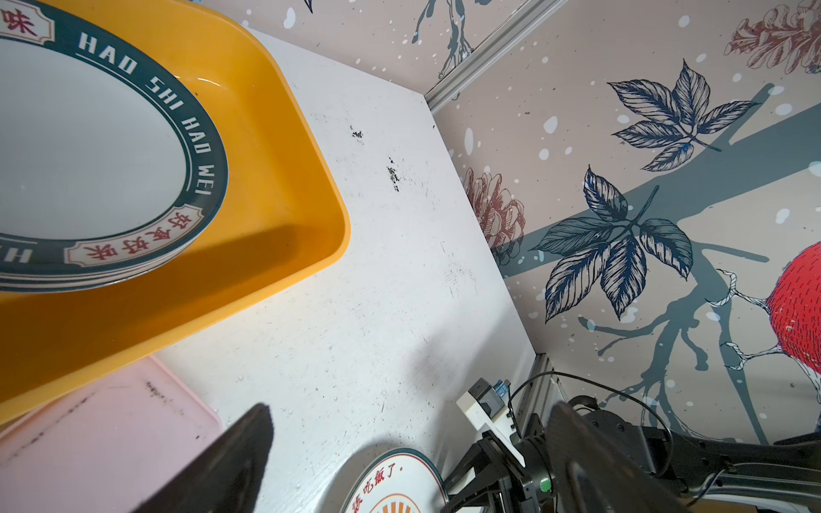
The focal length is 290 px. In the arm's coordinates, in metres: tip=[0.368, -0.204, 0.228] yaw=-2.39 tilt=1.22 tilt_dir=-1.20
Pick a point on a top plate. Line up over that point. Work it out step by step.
Top plate: pixel (115, 168)
Going straight down, the gripper lands at: (204, 442)
Offset right in the picture ≈ -0.119 m
Offset up in the picture ≈ 0.147 m
Picture right, in the arm's axes = (cos(yaw), sin(yaw)) = (cos(-2.39), sin(-2.39)) = (-0.731, -0.683)
Picture up, in the arm's axes = (-sin(yaw), cos(yaw)) = (0.683, -0.731)
Move = offset right × picture right + offset up × picture up = -0.119 × (-0.731, -0.683) + 0.147 × (0.683, -0.731) = (0.187, -0.026) m
Goal = tip + move = (0.368, -0.204) + (0.187, -0.026) = (0.555, -0.230) m
Length of the move = √(0.187² + (-0.026)²) = 0.189 m
Lined up to begin with (within 0.02 m)? 0.189 ≥ 0.02, so no
